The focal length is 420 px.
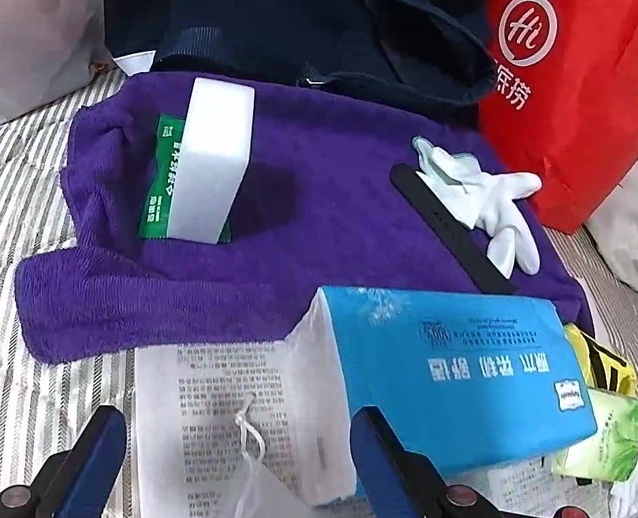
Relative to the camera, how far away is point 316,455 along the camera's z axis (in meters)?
0.16

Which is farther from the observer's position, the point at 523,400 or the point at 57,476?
the point at 523,400

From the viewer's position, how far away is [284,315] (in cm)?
20.1

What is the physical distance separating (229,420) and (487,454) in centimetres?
11.8

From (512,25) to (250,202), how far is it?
13.56 inches

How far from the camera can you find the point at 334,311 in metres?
0.17

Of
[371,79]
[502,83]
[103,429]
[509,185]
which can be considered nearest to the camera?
[103,429]

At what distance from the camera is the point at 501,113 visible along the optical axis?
0.39m

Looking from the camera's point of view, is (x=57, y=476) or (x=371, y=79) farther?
(x=371, y=79)

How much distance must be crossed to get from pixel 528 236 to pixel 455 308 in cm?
15.0

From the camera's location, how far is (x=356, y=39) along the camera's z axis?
14.91 inches

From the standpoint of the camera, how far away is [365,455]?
9.9cm

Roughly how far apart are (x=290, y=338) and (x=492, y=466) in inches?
4.65

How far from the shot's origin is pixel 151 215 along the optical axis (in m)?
0.24

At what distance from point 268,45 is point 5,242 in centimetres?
25.9

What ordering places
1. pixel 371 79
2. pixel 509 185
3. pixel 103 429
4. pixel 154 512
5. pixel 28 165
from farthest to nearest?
pixel 371 79
pixel 509 185
pixel 28 165
pixel 154 512
pixel 103 429

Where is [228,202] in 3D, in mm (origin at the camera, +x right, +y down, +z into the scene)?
(-43, -28, 201)

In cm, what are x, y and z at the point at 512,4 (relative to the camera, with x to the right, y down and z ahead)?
(22.0, -27.4, 35.3)

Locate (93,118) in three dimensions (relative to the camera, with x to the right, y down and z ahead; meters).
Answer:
(-0.137, -0.093, 0.225)

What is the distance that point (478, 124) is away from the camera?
0.42 metres

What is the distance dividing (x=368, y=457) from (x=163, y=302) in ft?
0.38

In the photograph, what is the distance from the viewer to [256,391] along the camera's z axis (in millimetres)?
196

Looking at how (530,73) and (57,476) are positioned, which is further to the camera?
(530,73)
